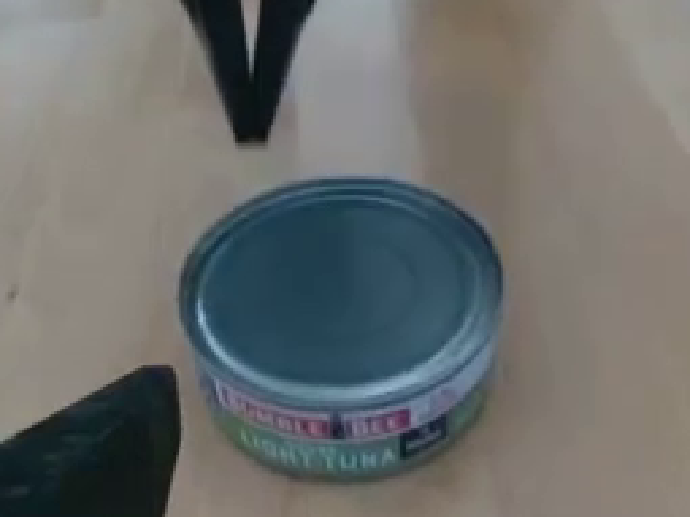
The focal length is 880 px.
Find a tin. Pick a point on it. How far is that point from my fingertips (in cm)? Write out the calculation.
Where the fingertips would meet: pixel (447, 415), depth ≈ 10.9 cm
Tin: pixel (342, 277), depth ≈ 23.3 cm
Forward = object depth - fingertip depth = 23.3 - 10.9 = 12.4 cm
Right of the fingertips ≈ -1.6 cm
Down from the fingertips ≈ -1.5 cm
Total distance = √(forward² + right² + down²) = √(12.4² + (-1.6)² + (-1.5)²) = 12.6 cm
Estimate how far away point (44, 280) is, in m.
0.28
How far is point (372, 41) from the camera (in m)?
0.39
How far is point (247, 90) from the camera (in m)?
0.23
